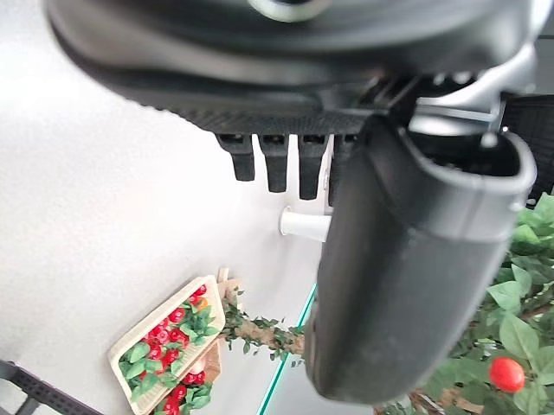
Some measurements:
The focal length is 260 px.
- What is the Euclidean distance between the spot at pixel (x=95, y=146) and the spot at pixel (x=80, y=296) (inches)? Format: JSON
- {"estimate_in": 16.3}
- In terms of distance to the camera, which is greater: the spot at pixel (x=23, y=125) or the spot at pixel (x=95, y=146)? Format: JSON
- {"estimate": "spot at pixel (x=95, y=146)"}
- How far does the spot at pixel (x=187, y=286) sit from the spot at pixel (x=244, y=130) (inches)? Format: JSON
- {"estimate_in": 44.1}
